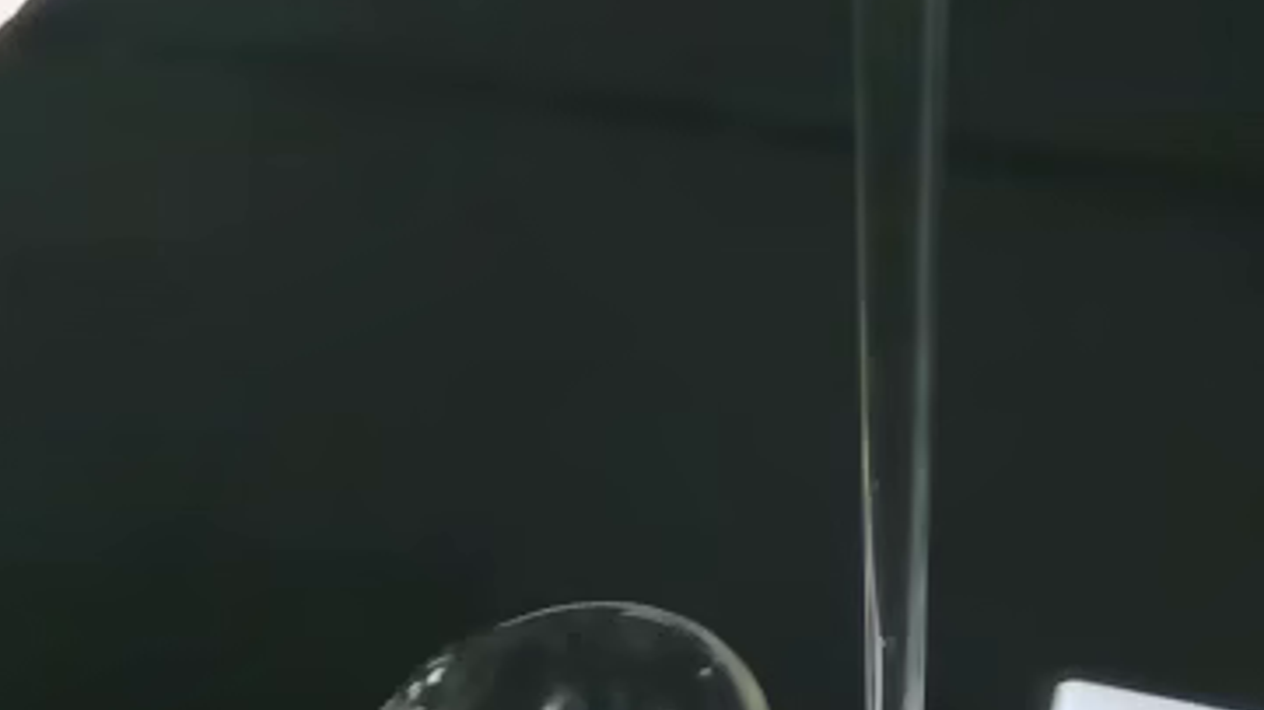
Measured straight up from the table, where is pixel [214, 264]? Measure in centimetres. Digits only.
0.0

